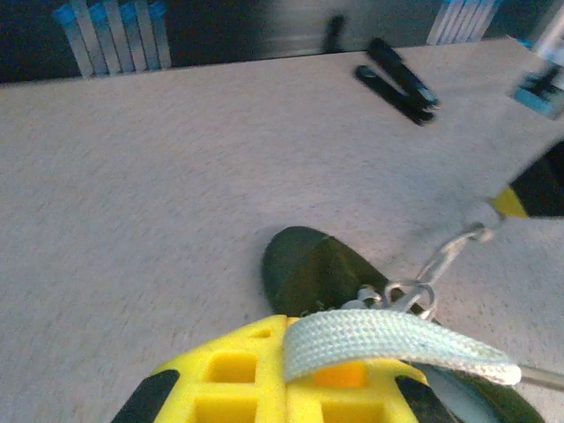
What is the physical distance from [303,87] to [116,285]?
0.39m

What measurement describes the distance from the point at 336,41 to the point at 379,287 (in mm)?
466

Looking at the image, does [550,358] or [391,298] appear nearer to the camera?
[391,298]

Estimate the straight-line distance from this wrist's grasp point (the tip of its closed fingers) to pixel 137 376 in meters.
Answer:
0.24

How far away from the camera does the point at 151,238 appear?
35.2cm

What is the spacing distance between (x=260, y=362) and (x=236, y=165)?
367mm

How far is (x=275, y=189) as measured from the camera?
406 mm

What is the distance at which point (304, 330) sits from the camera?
0.07m

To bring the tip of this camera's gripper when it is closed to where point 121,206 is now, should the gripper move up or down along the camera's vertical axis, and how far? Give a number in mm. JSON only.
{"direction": "up", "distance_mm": 39}

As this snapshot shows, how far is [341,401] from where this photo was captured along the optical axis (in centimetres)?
5.8

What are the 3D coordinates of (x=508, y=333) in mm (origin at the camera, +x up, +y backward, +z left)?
(-120, -332, -222)

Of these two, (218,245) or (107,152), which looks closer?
(218,245)

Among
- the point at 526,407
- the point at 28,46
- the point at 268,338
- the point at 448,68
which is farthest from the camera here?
the point at 448,68

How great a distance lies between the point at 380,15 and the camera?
1.899ft

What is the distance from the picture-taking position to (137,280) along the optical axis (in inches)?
12.74

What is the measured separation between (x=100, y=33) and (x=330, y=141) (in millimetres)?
342

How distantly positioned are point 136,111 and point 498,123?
543mm

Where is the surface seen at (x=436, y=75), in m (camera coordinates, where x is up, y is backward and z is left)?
(0.239, -0.600, -0.273)

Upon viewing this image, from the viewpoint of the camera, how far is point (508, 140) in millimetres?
512

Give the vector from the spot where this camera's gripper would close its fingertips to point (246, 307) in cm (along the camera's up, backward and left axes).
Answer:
(-5.5, -22.7, 3.5)

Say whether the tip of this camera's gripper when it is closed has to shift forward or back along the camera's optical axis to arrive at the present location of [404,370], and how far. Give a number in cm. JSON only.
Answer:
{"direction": "back", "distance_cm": 2.9}

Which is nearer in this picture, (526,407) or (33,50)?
(526,407)

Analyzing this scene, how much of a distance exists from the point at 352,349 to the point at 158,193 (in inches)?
14.15

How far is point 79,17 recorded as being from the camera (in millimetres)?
434

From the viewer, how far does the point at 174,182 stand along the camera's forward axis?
39.6 centimetres

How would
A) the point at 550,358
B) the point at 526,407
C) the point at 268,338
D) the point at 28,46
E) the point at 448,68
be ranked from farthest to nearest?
the point at 448,68 > the point at 28,46 > the point at 550,358 > the point at 526,407 > the point at 268,338

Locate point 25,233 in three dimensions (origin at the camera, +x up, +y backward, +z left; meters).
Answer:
(-0.023, -0.339, 0.256)
